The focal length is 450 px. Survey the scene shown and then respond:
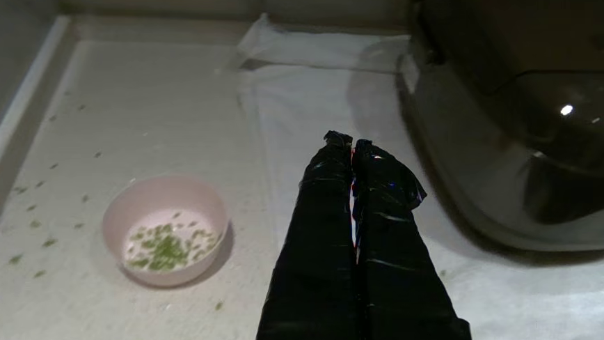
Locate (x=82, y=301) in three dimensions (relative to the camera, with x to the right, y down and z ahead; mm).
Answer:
(-205, 123, 417)

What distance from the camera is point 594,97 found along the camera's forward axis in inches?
14.33

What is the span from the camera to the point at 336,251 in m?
0.09

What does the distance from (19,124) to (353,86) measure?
1.448 ft

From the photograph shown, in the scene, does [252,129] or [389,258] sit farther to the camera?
[252,129]

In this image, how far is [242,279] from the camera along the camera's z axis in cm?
45.0

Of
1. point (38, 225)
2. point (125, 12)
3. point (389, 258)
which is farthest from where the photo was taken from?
point (125, 12)

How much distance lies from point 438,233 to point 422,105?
152 millimetres

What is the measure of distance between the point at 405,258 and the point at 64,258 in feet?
1.47

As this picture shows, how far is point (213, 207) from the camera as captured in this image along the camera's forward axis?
0.49 meters

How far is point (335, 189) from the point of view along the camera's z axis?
0.380 ft

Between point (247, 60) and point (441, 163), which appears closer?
point (441, 163)

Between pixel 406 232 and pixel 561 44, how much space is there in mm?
399

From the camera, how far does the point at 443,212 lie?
0.53 m

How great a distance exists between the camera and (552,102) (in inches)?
14.26

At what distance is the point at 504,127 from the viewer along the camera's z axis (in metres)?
0.39

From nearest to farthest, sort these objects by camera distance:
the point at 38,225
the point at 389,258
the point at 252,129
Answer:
the point at 389,258 < the point at 38,225 < the point at 252,129

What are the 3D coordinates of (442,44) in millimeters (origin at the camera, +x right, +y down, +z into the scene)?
(149, -132, 489)

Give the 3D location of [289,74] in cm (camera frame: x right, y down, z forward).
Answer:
(-2.0, -14.1, 68.9)

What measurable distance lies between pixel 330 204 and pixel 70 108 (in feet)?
1.97

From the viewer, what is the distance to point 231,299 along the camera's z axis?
0.43 metres

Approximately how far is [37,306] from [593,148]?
497mm

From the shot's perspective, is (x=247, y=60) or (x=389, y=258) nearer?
(x=389, y=258)
